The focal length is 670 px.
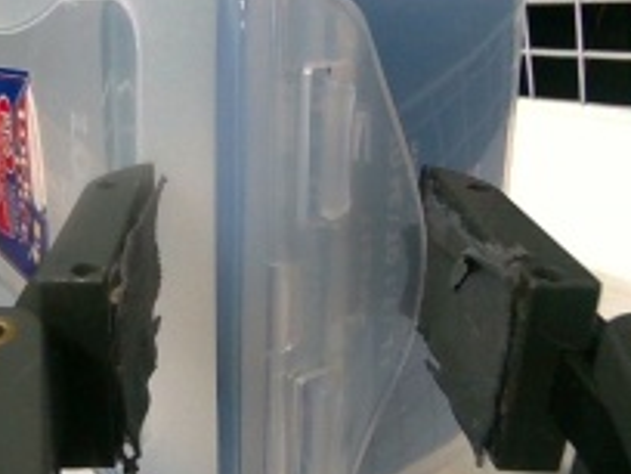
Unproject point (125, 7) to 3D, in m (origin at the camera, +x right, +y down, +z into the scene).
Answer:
(-0.031, -0.038, 0.105)

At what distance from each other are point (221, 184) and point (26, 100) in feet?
0.356

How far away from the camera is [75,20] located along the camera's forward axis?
13.2 centimetres

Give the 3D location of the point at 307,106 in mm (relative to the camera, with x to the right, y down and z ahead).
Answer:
(-1, -17, 86)

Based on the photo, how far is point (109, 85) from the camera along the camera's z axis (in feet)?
0.395

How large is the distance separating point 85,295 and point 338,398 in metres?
0.050

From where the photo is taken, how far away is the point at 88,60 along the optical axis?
0.130 m

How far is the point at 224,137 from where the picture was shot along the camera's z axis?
0.084 metres

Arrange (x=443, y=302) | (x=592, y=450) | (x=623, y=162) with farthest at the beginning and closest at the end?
(x=623, y=162) → (x=443, y=302) → (x=592, y=450)

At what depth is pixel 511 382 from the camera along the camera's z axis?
8.0 centimetres

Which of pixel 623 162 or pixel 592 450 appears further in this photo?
pixel 623 162

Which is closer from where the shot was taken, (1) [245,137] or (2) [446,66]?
(1) [245,137]

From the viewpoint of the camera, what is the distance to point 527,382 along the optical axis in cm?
8.0

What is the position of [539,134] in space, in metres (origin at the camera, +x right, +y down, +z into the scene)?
(0.109, -0.051, 0.347)

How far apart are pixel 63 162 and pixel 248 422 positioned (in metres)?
0.092

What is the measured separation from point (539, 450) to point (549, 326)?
0.053 feet

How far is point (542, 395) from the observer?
8.0 cm

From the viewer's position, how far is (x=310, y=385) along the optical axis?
99 millimetres

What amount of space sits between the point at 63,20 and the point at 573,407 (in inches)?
4.84

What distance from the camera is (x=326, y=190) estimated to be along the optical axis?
0.091 meters

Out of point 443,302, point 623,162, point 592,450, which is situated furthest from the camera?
point 623,162
